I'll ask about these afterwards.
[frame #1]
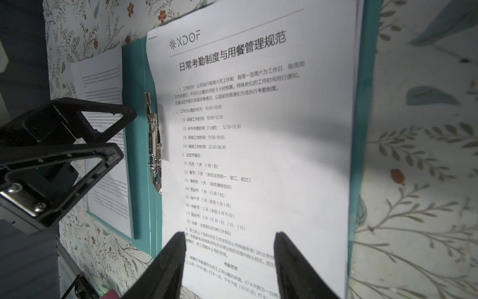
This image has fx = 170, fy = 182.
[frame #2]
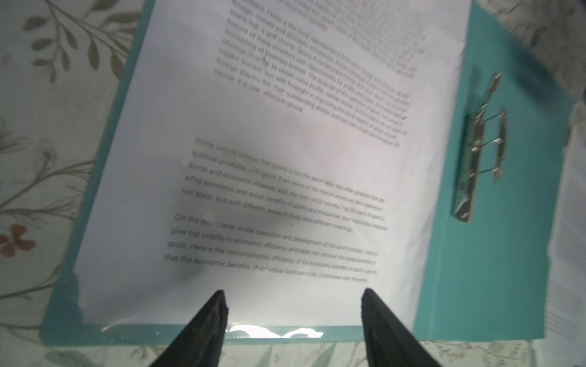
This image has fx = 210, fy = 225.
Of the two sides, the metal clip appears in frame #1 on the left.
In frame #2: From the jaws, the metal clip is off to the right as seen in the photo.
